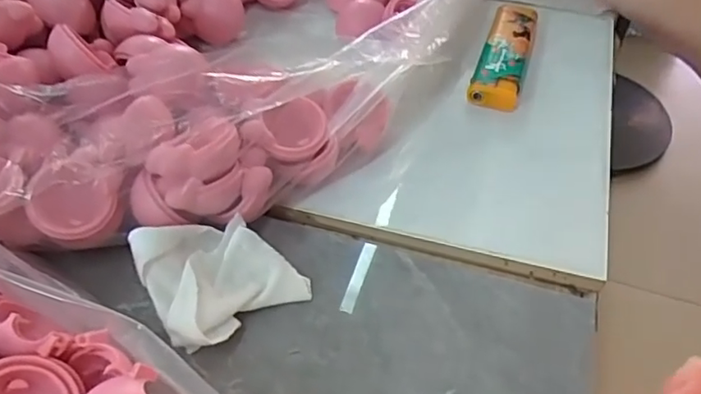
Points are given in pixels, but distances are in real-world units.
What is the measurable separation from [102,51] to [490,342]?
20.6 centimetres

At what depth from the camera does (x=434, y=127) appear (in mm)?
276

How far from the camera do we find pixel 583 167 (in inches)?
10.28

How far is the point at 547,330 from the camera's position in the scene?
0.690ft

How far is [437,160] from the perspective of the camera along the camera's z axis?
264 mm

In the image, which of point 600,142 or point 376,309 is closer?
point 376,309

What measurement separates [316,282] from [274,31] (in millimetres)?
164

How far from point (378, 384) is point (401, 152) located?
0.106 m

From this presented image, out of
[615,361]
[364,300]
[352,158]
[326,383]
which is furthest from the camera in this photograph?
[615,361]

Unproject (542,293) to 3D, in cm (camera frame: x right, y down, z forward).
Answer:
(7.2, 3.6, 22.1)

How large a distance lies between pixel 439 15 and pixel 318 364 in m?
0.172

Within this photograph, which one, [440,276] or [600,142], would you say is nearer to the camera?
[440,276]

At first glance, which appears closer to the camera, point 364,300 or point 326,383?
point 326,383

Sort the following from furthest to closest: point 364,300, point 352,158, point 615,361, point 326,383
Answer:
point 615,361
point 352,158
point 364,300
point 326,383

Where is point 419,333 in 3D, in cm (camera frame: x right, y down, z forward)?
(2.5, 4.9, 21.1)

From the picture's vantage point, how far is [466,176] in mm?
259

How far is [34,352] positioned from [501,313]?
0.155m

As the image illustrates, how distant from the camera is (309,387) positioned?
0.644ft

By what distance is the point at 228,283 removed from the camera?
0.697ft

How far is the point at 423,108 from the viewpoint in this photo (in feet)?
0.920

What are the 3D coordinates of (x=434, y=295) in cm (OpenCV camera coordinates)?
(3.1, 3.7, 22.0)

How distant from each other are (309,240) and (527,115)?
12.6 cm

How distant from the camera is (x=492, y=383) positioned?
19.7 cm
